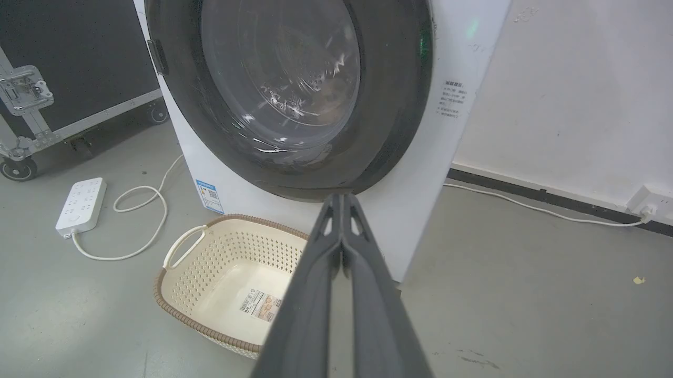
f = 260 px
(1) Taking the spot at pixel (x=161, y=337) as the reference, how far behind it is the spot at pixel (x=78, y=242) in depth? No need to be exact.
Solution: 7 in.
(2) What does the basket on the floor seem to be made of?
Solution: Plastic
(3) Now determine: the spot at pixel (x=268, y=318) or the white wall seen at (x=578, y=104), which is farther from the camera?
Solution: The white wall seen at (x=578, y=104).
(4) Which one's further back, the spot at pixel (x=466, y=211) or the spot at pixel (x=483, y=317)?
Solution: The spot at pixel (x=466, y=211).
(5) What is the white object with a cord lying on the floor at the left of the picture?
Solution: It is a power strip.
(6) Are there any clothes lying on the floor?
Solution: No, there aren't.
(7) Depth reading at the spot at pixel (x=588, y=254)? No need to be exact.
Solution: 29 in.
